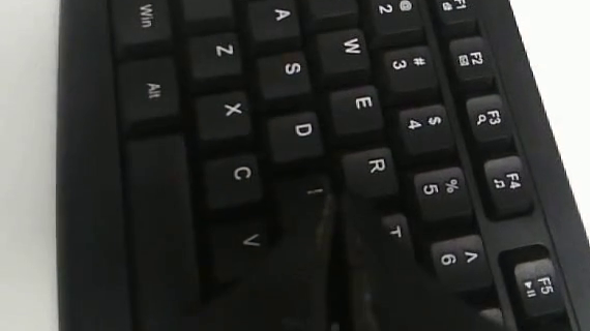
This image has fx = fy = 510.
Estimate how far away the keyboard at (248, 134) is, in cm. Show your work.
Actual span: about 14.3 cm
Endpoints: (58, 134), (552, 134)
Apparent span = 552 - 58 = 494 px
Distance from the camera = focal length * actual span / apparent span = 510 * 14.3 / 494 = 14.8 cm
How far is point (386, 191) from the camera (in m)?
0.141
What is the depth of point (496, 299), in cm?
13.6
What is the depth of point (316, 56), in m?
0.153
